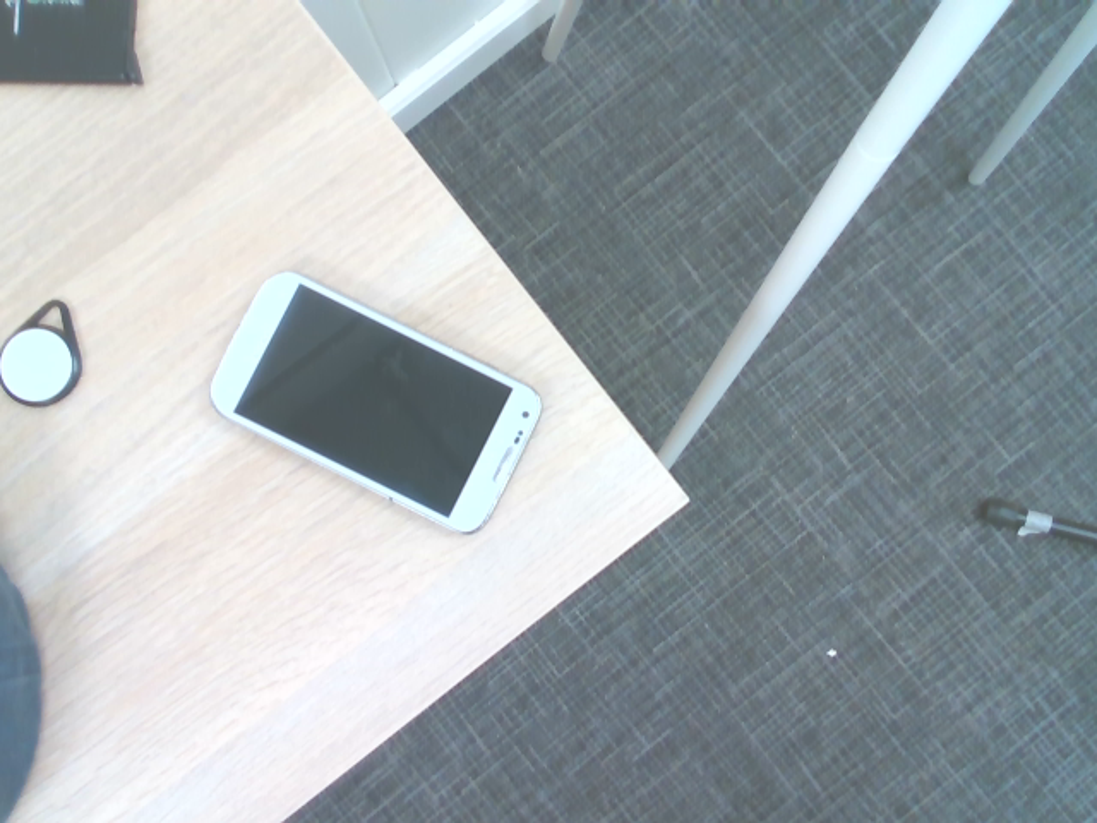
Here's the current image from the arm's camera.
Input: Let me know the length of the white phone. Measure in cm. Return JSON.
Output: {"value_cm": 12.1}
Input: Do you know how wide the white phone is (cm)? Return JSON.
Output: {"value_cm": 6.3}
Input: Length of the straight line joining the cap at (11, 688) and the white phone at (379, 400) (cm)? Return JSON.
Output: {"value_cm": 17.2}
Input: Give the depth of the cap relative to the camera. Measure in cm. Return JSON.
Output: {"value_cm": 39.1}
